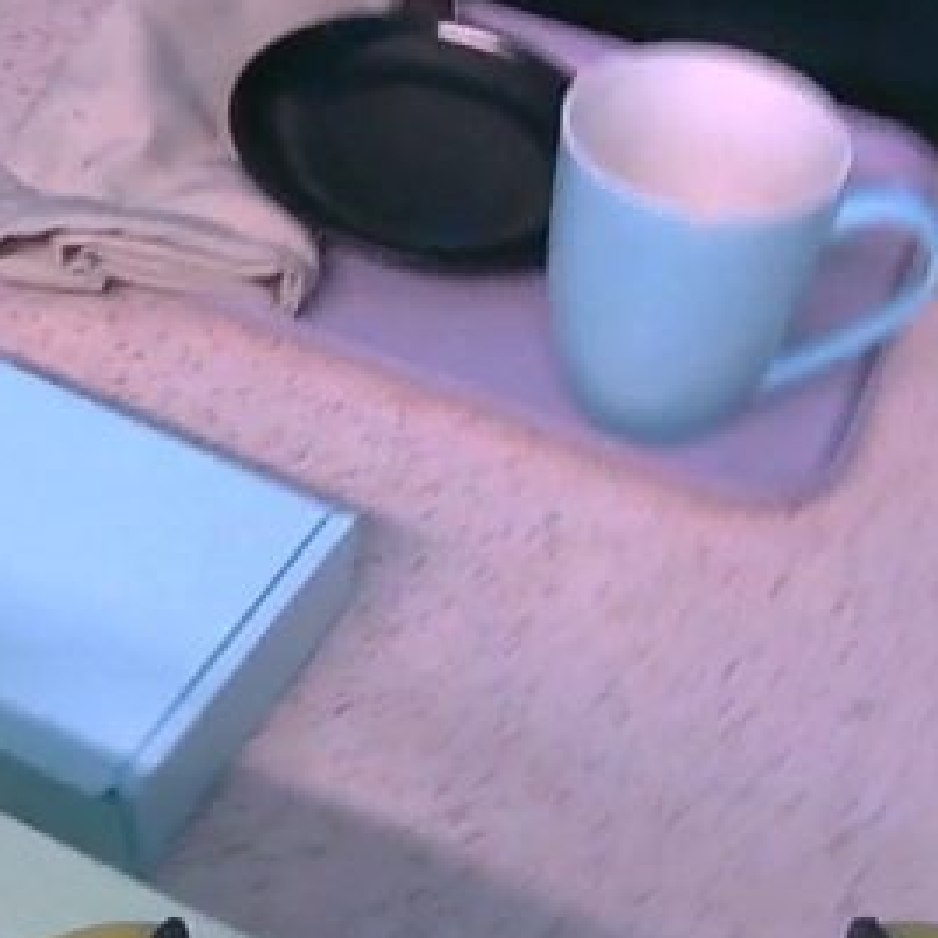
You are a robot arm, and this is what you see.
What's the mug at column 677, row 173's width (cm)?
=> 9.7 cm
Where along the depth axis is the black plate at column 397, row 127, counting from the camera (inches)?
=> 20.6 in
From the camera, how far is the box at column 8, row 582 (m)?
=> 0.347 m
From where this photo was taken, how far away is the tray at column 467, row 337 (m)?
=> 0.472 m
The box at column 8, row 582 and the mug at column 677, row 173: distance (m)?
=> 0.227 m
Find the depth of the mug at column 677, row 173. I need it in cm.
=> 42.0 cm
